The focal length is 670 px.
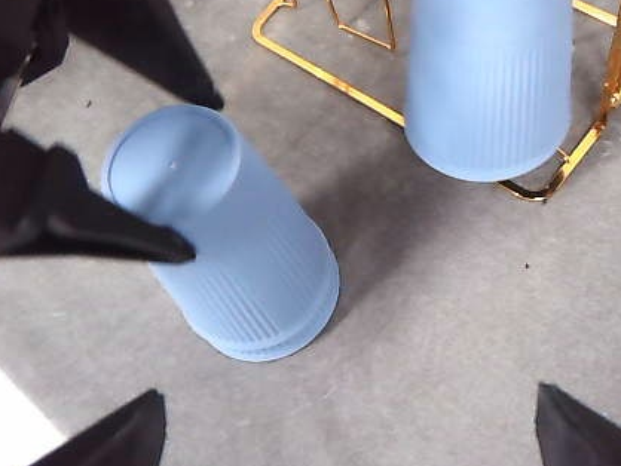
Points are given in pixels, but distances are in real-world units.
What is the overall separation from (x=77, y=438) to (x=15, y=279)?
340 millimetres

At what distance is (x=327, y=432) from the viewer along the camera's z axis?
0.327m

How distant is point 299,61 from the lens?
43.7 centimetres

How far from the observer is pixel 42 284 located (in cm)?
40.5

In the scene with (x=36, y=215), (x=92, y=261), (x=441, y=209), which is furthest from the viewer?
(x=92, y=261)

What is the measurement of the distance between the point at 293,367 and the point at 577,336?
5.60 inches

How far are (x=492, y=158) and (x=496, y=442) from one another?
133mm

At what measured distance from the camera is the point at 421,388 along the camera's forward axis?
12.81 inches

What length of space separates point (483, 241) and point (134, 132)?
0.188 metres

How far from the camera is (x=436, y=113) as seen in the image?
0.295 metres

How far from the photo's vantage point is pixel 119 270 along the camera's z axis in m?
0.397

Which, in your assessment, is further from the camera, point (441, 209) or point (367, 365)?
point (441, 209)

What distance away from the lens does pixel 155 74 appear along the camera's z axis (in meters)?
0.274

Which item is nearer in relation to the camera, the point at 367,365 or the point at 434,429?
the point at 434,429

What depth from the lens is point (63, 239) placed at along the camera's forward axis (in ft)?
0.691

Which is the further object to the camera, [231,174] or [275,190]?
[275,190]

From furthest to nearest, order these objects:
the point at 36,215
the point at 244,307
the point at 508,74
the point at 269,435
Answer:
the point at 269,435 → the point at 244,307 → the point at 508,74 → the point at 36,215

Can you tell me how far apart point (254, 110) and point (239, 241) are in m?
0.180

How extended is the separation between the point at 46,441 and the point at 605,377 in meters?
0.285

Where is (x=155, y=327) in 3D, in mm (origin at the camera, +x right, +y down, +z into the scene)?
(-86, 52, 375)

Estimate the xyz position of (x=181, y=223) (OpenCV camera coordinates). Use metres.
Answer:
(-0.047, -0.003, 0.248)

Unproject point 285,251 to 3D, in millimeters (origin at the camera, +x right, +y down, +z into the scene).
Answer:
(-11, 8, 291)

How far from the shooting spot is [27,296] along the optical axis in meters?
0.404
